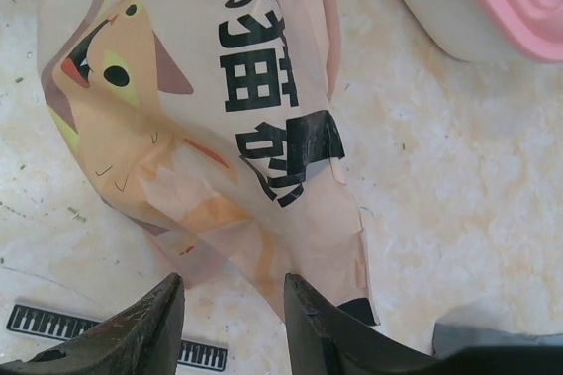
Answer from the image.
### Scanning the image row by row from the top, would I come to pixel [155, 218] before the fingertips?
Yep.

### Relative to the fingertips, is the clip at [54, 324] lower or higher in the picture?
The clip at [54, 324] is lower in the picture.

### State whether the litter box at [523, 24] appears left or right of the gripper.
My answer: right.

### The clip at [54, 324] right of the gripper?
Nope

